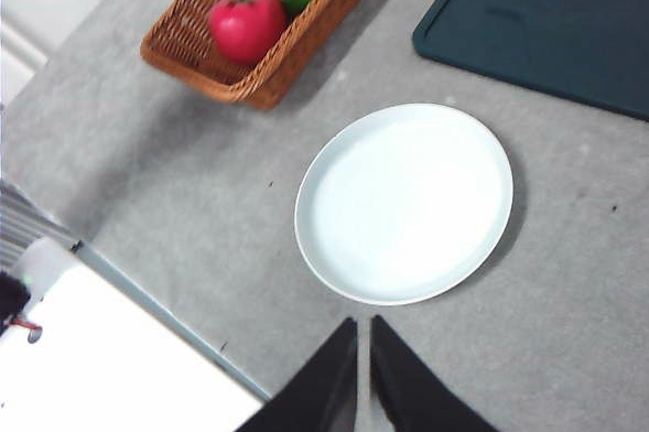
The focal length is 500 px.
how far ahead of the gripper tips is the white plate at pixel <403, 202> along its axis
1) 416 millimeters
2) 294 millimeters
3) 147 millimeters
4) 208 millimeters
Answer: 2
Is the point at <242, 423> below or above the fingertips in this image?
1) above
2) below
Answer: 2
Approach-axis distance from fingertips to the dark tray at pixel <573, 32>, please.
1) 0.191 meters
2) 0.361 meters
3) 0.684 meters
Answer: 2
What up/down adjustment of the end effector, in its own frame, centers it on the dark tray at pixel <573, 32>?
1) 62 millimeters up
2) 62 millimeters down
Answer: 1
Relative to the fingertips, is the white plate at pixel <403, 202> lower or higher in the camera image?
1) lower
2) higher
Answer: 2
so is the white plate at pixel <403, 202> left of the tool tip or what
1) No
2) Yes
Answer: 1
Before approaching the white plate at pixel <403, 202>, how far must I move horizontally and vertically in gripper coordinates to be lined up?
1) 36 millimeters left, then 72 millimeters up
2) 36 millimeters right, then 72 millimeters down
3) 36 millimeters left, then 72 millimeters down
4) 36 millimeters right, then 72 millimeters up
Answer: 2
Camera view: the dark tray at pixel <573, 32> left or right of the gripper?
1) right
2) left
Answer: 1
